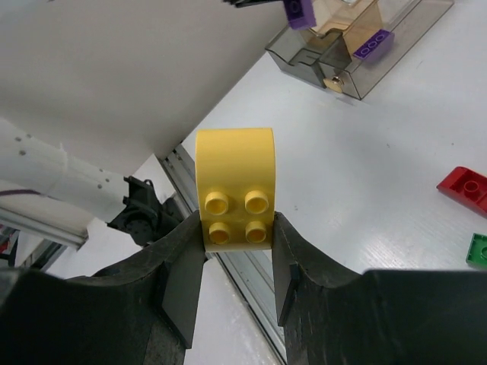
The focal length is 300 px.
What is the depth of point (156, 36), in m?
0.650
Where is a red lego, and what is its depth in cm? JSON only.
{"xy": [464, 185], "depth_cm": 32.3}
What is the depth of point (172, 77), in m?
0.709
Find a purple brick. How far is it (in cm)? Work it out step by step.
Pixel: (377, 46)
Edges: (362, 59), (392, 33)
Apparent span = √((392 - 362)² + (59 - 33)²) = 40 px
Actual span ≈ 6.2 cm
Distance from the camera = focal length · actual span / apparent span = 300 · 6.2 / 40 = 46.5 cm
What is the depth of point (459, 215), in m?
0.331
